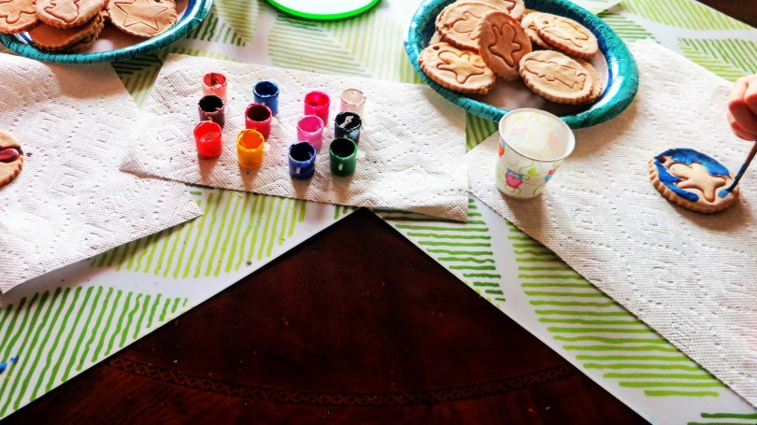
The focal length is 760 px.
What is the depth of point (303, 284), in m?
0.530
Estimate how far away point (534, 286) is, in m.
0.539
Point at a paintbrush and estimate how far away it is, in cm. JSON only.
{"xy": [744, 165], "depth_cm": 57.8}
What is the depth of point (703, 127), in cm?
65.3
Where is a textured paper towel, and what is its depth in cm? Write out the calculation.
Pixel: (386, 144)
Opposite edges: (142, 118), (464, 161)
Size in pixels = √((464 − 142)² + (161 − 118)²) = 325 px
True size ≈ 26.9 cm
Distance = focal length × true size ÷ size in pixels = 760 × 26.9 ÷ 325 = 62.9 cm
